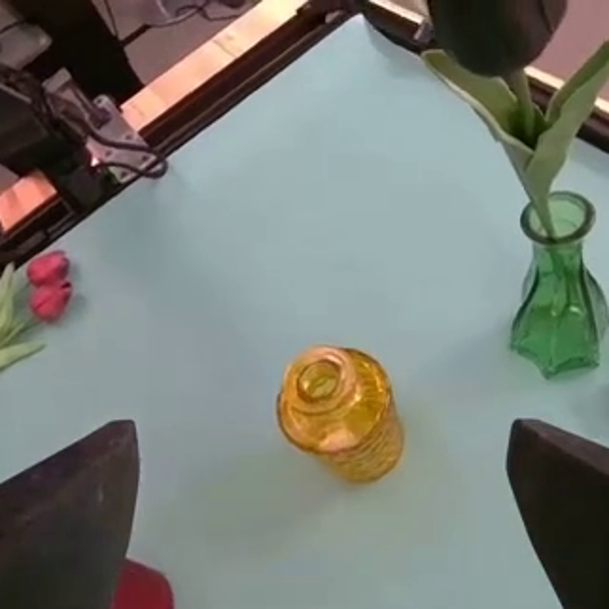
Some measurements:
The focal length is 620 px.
[request] Is the green vase at (558,328) closer to the left or right edge of the photo?
[reply] right
[request] If the camera fired its flash, would the sharper bud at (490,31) catch more of that light than the yellow vase at (335,409)?
[reply] yes
[request] If the yellow vase at (335,409) should be pushed toward the sharper bud, do the fingers go on its left or right side in the camera image?
[reply] left
[request] If a horizontal line swept down the image from its top edge, which would it touch first, the sharper bud or the green vase at (558,328)?
[reply] the sharper bud
[request] If the yellow vase at (335,409) tows the sharper bud behind it, which way is the pair heading in the image, left or right?
[reply] left
[request] A graduated filter darkens the photo progressively toward its bottom edge. Which of the sharper bud or the green vase at (558,328) gets darkened more?
[reply] the green vase
